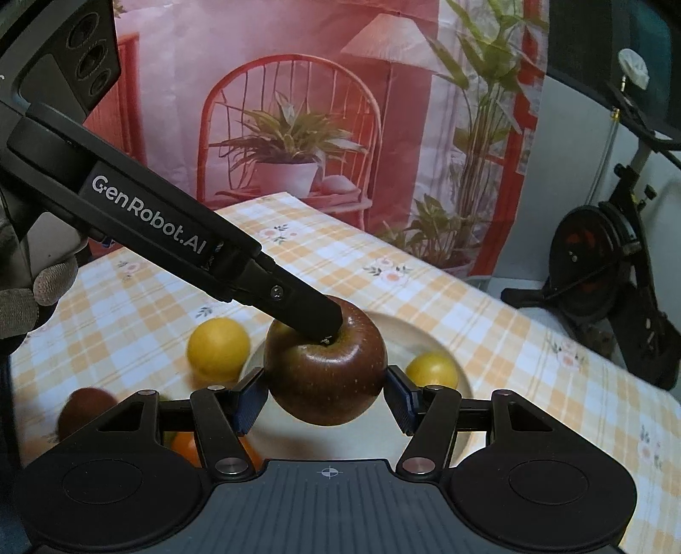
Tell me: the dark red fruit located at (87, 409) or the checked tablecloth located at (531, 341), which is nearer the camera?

Should be the dark red fruit.

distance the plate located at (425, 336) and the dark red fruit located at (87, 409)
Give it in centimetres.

I get 30.3cm.

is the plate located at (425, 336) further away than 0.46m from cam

No.

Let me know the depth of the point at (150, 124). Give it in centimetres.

Its depth is about 52.4cm.

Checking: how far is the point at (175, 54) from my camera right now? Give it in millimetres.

Around 446mm.

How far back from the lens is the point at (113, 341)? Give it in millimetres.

Depth: 294mm.

